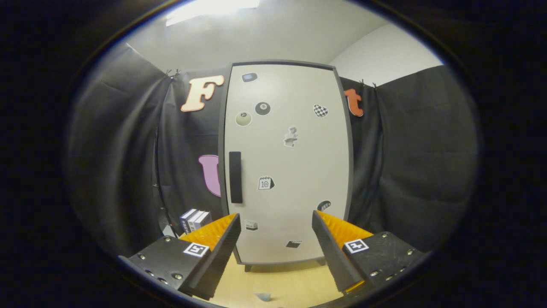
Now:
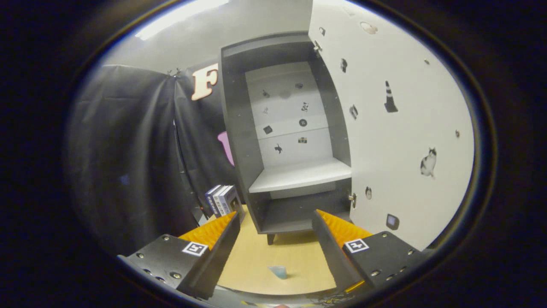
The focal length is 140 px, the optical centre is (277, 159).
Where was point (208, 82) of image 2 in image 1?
[203, 95]
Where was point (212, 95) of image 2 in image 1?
[203, 110]
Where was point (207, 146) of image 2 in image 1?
[186, 164]
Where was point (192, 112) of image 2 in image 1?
[177, 124]
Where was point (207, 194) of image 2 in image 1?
[182, 218]
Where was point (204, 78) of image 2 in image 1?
[200, 89]
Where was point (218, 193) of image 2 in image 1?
[193, 218]
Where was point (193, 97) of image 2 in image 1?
[183, 108]
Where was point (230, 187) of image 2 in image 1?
[205, 213]
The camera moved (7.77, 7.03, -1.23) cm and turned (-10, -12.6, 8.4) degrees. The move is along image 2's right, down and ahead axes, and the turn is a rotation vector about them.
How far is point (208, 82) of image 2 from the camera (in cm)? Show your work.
Match in image 1: (203, 95)
Lens distortion: too large to triangulate
Estimated depth ≈ 75.5 cm
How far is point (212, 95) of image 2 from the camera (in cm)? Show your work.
Match in image 1: (203, 110)
Lens distortion: too large to triangulate
Estimated depth ≈ 77.6 cm
